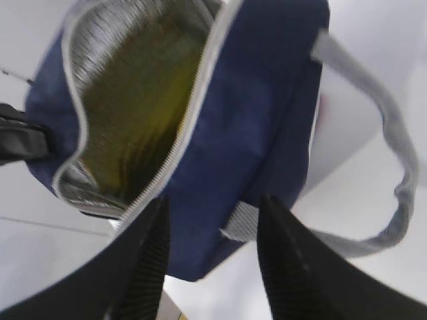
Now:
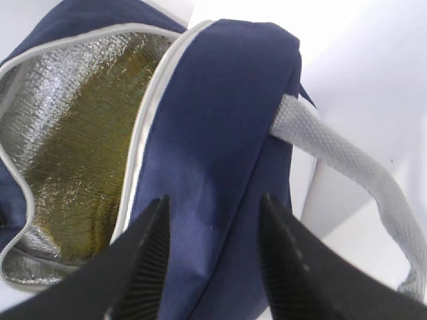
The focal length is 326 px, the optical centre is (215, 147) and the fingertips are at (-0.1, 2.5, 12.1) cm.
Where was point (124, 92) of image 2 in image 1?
[157, 48]
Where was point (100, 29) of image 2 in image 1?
out of view
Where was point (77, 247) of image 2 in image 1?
[109, 184]
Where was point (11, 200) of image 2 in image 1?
[65, 128]
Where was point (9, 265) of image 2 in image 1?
[62, 188]
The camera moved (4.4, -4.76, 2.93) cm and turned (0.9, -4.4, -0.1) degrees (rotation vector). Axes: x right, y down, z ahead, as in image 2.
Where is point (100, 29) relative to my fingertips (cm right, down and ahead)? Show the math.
Same point in image 1: out of view, so can't triangulate
Estimated depth ≈ 19.7 cm
Right of the camera = (x - centre x) × depth / focal length = (100 - 215) × 19.7 / 326 = -6.9 cm
Down from the camera = (y - centre y) × depth / focal length = (29 - 147) × 19.7 / 326 = -7.1 cm
From the fingertips = (right, down, depth) - fingertips = (-6.9, -7.1, 19.7) - (-0.1, 2.5, 12.1) = (-6.8, -9.6, 7.6) cm
Would closing now pinch that exact spot? no
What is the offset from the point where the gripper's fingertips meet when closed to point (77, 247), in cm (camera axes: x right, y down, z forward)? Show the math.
Same point in image 1: (109, 184)
Lens distortion: small
Corrected for the turn = (109, 184) rotated by (-0.9, 4.4, 0.1) degrees = (136, 188)
Shift in x = 136 - 77 = 59 px
Pixels from centre = 136 - 215 = -79 px
Depth = (focal length × move right - pixels from centre × move ahead) / shift = (326 × 4.4 - (-79) × 2.93) / 59 = (1434.4 - (-231.47)) / 59 = 1665.87 / 59 = 28.2 cm
Right of the camera ≈ -11.7 cm
Down from the camera ≈ 8.5 cm
From the fingertips = (right, down, depth) - fingertips = (-11.7, 8.5, 28.2) - (-0.1, 2.5, 12.1) = (-11.6, 6.0, 16.1) cm
Would closing now pinch that exact spot? no
